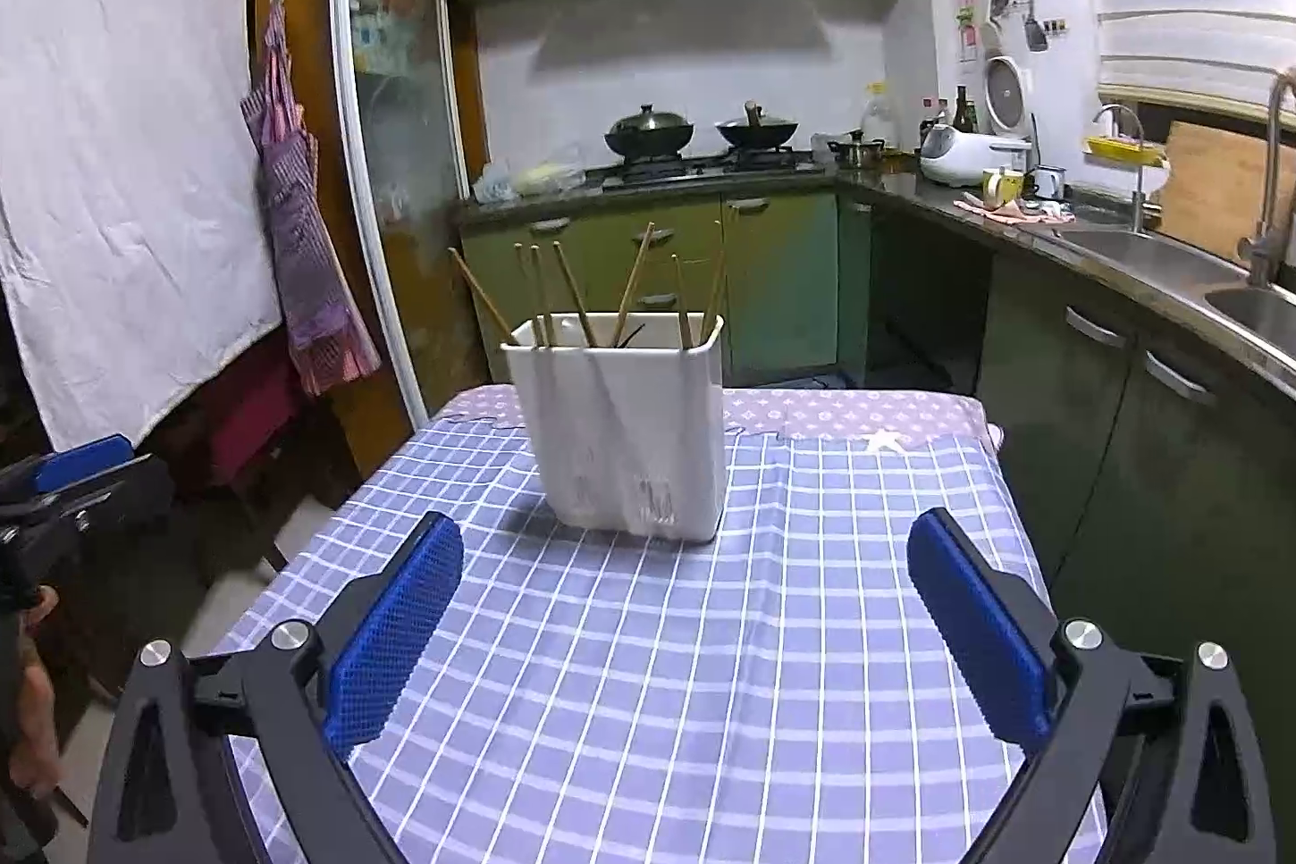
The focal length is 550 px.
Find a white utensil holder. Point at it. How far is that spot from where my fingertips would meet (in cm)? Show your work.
Where the fingertips would meet: at (682, 520), depth: about 12.9 cm
White utensil holder: at (626, 425), depth: about 35.8 cm
Forward = object depth - fingertip depth = 35.8 - 12.9 = 22.9 cm
Right of the fingertips: about -3.5 cm
Down from the fingertips: about 0.1 cm
Total distance = sqrt(forward^2 + right^2 + down^2) = sqrt(22.9^2 + (-3.5)^2 + 0.1^2) = 23.2 cm
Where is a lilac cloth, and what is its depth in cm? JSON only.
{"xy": [595, 752], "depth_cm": 24.3}
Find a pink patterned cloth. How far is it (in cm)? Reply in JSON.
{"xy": [918, 417], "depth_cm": 51.2}
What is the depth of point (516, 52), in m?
1.907
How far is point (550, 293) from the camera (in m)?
1.807
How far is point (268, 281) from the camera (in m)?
1.091
